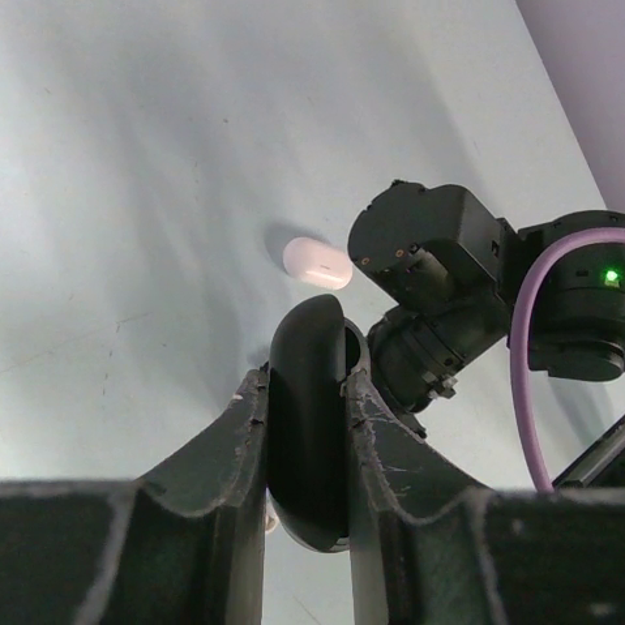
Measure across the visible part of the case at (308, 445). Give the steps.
True size: about 6.2 cm
Edges: (302, 541), (318, 295)
Size in pixels = sqrt((318 - 302)^2 + (541 - 295)^2) = 247 px
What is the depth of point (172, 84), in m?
0.479
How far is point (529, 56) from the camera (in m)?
0.827
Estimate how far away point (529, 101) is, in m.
0.791
